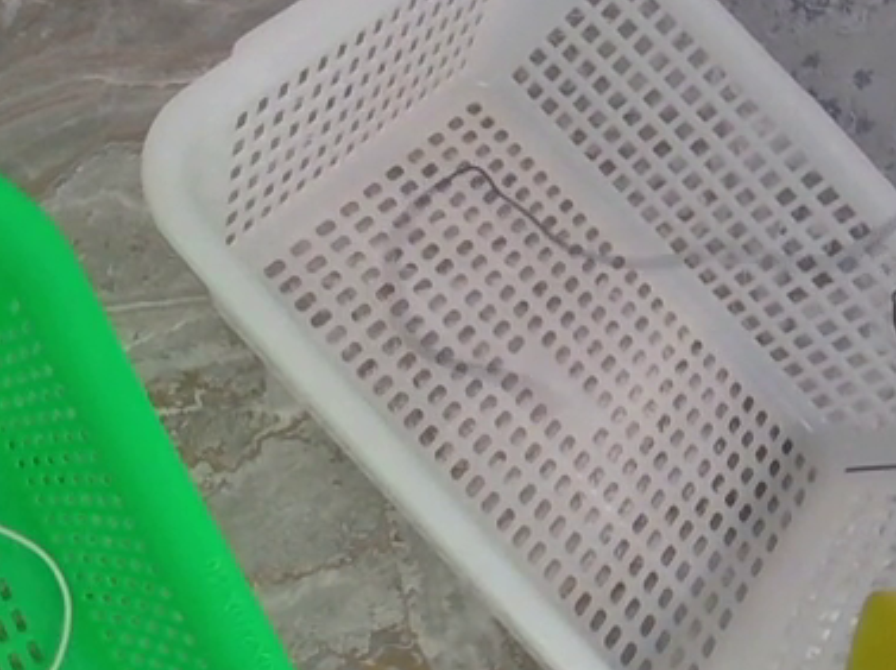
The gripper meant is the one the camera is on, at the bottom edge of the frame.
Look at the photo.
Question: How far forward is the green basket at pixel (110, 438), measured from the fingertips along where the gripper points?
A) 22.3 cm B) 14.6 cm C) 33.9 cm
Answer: B

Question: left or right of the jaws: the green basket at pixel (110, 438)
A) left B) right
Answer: A

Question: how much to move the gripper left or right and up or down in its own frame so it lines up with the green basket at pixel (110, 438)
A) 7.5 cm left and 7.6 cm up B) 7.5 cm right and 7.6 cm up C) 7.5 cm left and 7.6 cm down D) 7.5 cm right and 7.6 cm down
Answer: C

